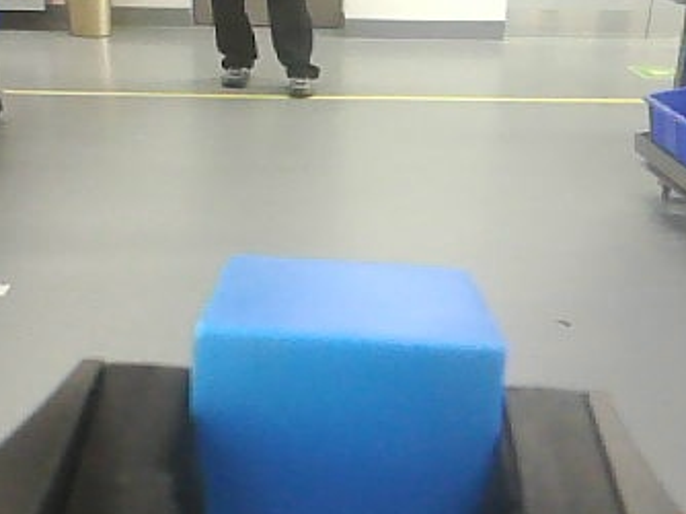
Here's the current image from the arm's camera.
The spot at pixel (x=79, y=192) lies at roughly 306 centimeters from the camera.
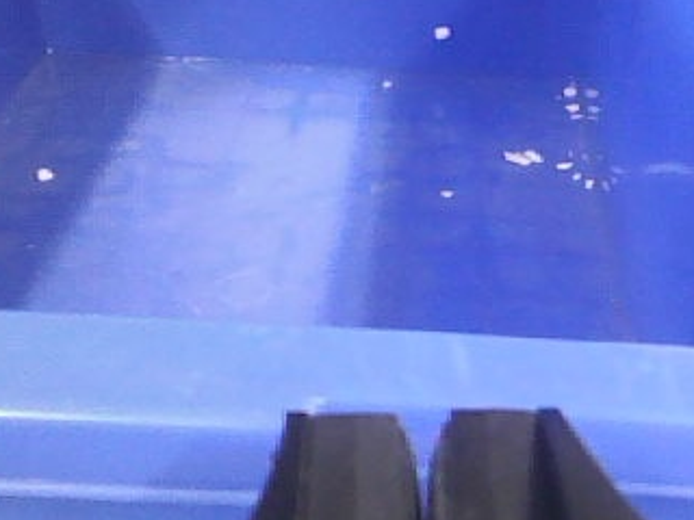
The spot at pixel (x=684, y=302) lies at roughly 35 centimeters from the camera.
